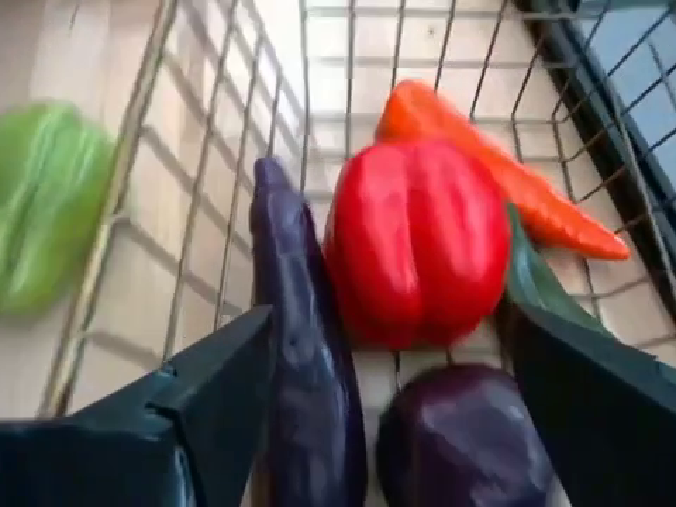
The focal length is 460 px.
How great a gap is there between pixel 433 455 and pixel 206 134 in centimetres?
21.8

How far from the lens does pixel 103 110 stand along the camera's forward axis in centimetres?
28.6

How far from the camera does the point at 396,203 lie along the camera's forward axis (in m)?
0.173

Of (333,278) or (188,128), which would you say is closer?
(333,278)

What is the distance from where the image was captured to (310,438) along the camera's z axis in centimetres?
15.9

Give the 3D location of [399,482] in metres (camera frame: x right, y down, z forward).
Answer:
(0.022, 0.083, 0.165)

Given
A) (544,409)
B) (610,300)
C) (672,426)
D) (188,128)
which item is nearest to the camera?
(672,426)

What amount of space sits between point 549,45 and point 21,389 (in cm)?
36.6

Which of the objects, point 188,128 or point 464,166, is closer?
point 464,166

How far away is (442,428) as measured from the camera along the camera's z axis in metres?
0.154

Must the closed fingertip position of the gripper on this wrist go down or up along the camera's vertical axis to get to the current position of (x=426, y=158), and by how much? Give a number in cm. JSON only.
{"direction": "up", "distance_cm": 5.6}

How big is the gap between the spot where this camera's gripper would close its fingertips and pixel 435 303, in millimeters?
59

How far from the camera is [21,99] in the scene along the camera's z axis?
0.954 feet

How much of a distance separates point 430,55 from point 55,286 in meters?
0.262

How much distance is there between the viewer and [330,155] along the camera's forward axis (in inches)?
10.59

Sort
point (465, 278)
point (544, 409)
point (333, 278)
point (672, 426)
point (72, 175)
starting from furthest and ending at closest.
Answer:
point (72, 175)
point (333, 278)
point (465, 278)
point (544, 409)
point (672, 426)

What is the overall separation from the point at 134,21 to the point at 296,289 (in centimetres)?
26.5

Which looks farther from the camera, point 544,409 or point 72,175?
point 72,175

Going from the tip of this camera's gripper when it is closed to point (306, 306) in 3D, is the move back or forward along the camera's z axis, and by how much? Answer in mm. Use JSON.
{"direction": "forward", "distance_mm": 63}

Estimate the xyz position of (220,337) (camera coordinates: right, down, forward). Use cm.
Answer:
(-2.2, 1.6, 8.7)

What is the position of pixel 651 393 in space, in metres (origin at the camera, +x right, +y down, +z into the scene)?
(0.044, 0.020, 0.064)

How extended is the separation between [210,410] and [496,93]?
0.928ft

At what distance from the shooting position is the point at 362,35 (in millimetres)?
317

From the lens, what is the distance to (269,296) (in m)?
0.173

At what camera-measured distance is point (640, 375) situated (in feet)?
0.228

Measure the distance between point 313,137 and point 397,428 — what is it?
0.576 ft

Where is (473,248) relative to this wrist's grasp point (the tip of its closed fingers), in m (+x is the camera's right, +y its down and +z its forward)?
(0.036, -0.020, 0.052)
